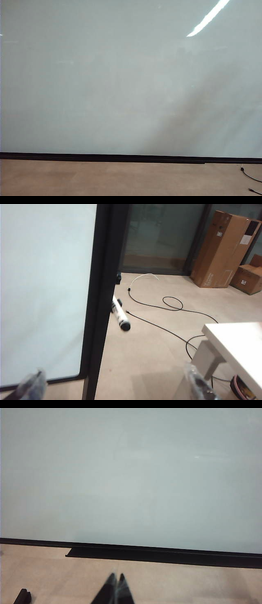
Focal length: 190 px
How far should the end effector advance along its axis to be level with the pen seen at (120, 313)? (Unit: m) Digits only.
0.166
